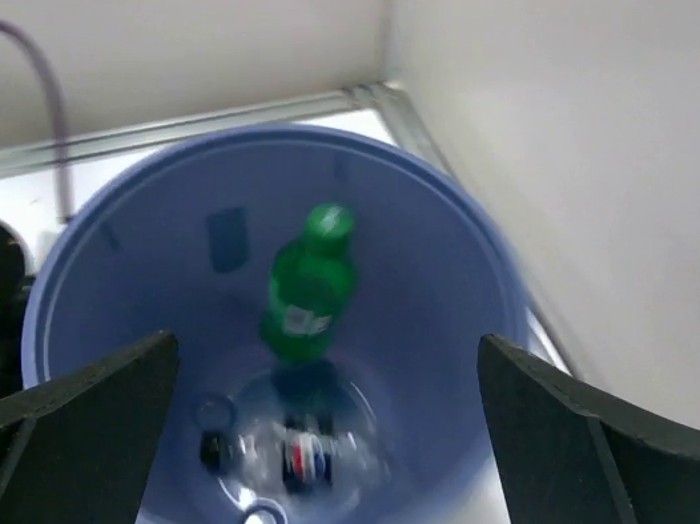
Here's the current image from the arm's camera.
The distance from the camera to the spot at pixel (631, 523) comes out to seven centimetres.
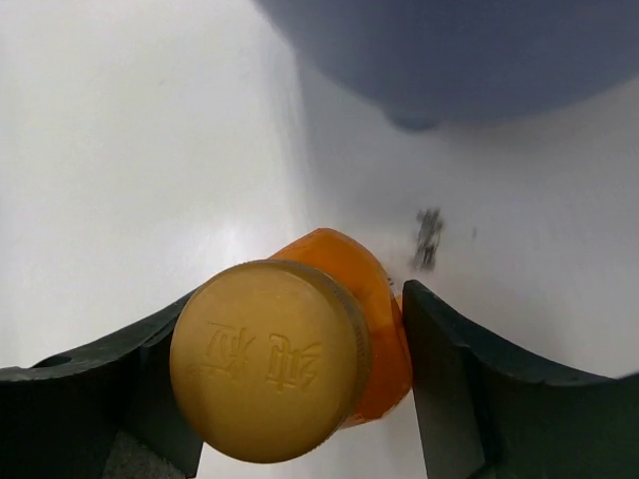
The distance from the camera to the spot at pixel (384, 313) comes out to twelve centimetres.
